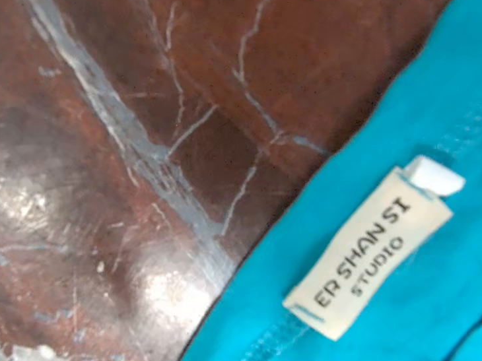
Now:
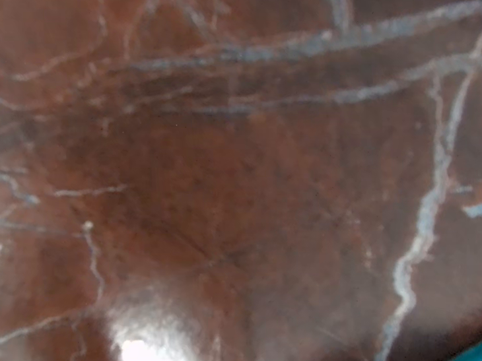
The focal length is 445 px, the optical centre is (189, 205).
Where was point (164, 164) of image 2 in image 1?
out of view
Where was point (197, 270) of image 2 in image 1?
out of view
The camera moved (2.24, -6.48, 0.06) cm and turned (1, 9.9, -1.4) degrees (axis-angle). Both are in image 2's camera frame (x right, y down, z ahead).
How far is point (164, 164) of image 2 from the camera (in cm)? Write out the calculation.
In image 1: out of view, so can't triangulate
Estimated depth: about 7.2 cm
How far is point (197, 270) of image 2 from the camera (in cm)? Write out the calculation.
In image 1: out of view, so can't triangulate
Estimated depth: about 8.1 cm
